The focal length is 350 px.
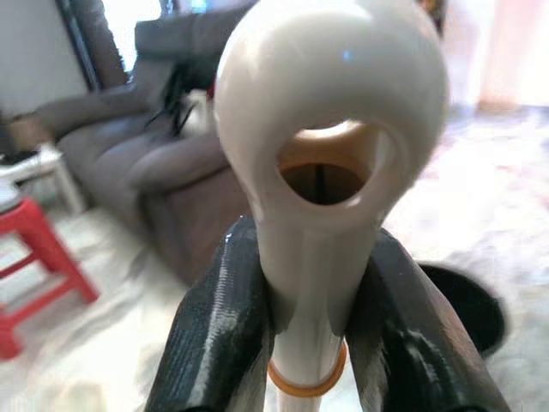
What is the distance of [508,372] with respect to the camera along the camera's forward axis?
887 millimetres

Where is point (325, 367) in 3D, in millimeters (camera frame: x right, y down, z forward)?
(13, 45, 95)

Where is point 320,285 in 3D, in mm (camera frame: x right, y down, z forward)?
(8, 15, 64)

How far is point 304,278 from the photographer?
6.2 centimetres

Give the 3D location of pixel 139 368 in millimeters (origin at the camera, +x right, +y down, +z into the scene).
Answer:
(-393, 474, 996)

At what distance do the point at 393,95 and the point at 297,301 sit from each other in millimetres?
41

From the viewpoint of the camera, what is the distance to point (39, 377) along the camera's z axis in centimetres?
100.4

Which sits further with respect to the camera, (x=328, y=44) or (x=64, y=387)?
(x=64, y=387)

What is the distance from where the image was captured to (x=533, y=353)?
915mm

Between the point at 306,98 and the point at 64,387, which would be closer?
the point at 306,98

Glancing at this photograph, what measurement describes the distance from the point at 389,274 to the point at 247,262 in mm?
29

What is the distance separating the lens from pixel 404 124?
57 mm

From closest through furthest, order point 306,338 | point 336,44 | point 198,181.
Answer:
point 336,44, point 306,338, point 198,181

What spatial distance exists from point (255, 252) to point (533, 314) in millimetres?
1227

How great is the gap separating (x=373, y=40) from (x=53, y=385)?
4.084 feet

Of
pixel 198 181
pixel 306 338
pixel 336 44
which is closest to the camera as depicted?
pixel 336 44

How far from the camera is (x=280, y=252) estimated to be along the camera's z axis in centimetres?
6.0

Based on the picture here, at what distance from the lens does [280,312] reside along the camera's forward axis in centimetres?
7.2

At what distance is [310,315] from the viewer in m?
0.070

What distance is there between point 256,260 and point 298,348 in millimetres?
28

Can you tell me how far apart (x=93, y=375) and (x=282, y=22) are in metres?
1.190

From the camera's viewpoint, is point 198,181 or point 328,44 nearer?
point 328,44

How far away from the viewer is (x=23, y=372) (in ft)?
3.353
